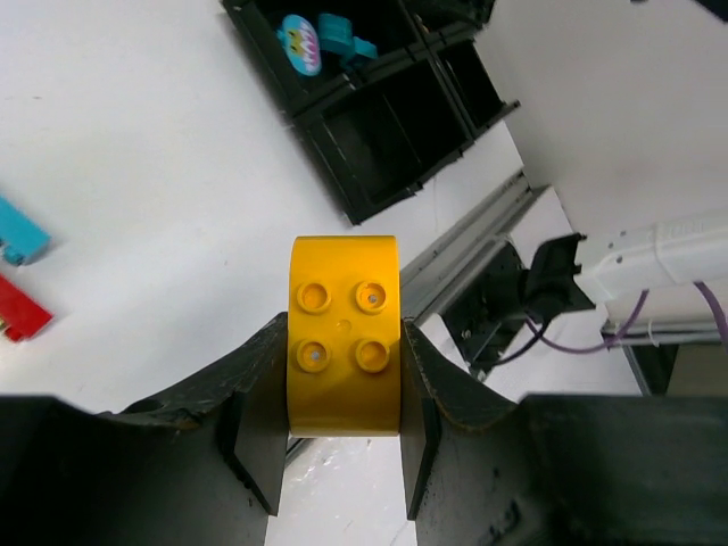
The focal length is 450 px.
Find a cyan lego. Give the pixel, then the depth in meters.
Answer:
(19, 230), 0.273 meters

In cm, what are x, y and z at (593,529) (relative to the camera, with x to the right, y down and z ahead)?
(1.5, 1.7, 2.9)

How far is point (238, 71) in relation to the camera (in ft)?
1.400

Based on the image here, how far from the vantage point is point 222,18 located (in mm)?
425

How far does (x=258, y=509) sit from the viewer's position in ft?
0.324

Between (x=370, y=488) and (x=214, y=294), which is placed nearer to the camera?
(x=214, y=294)

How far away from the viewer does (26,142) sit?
1.013 ft

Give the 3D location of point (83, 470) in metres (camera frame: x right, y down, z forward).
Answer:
(-0.027, 0.019, 0.043)

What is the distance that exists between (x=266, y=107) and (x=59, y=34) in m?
0.172

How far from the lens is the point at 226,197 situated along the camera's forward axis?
39.8 centimetres

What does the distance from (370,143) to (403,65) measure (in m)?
0.094

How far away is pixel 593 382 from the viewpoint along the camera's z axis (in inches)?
30.55

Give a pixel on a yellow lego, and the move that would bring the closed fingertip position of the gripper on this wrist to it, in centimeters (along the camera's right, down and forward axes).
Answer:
(346, 337), offset (0.1, 0.0, -2.3)

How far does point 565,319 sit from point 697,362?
3.462 meters

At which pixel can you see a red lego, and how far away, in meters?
[19, 311], 0.266 meters

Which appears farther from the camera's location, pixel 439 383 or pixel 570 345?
pixel 570 345

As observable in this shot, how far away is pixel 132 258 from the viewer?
0.340 m

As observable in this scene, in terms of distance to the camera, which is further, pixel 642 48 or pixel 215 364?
pixel 642 48

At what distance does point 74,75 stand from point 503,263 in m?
0.536

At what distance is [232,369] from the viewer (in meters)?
0.096
